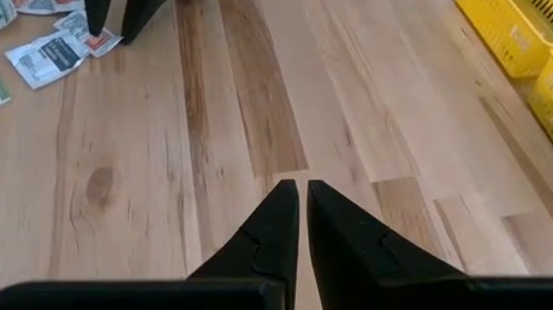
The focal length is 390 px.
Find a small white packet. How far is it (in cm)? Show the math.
Pixel: (43, 60)
Endpoints: (18, 71), (82, 44)
Size in the image = √((82 - 18)² + (71 - 44)²) = 69 px
Actual size ≈ 5.6 cm
Depth = focal length × actual size / size in the image = 390 × 5.6 / 69 = 31.7 cm
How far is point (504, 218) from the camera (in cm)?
29.2
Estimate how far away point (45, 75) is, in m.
0.323
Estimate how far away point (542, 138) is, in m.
0.339
